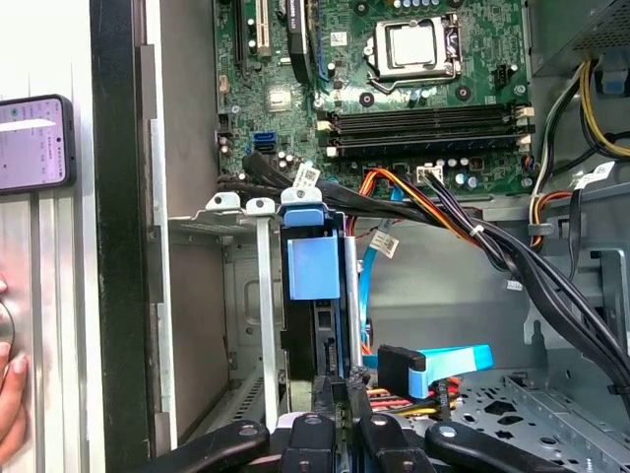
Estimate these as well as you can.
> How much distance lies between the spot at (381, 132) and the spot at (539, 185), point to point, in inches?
4.9 inches
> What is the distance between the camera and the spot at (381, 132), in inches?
11.8 inches
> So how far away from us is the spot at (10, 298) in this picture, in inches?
13.4 inches
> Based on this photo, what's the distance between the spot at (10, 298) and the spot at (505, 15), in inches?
18.8 inches
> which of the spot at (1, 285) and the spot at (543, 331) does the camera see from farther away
The spot at (1, 285)
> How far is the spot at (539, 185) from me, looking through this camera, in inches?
11.3 inches
